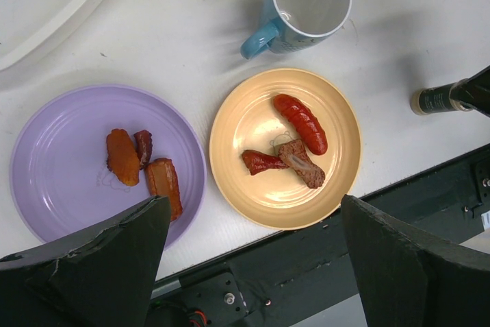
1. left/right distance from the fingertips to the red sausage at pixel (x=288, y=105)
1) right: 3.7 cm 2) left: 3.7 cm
1
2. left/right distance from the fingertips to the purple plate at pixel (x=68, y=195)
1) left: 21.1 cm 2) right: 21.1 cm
1
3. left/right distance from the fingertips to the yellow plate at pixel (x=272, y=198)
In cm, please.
right: 1.9 cm
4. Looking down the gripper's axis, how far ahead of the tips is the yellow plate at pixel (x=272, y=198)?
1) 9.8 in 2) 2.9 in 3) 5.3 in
3
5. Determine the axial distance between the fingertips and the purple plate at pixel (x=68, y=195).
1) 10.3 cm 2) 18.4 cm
1
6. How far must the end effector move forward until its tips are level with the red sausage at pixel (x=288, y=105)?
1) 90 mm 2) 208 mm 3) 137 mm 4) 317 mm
2
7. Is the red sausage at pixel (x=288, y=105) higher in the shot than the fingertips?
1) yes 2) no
1
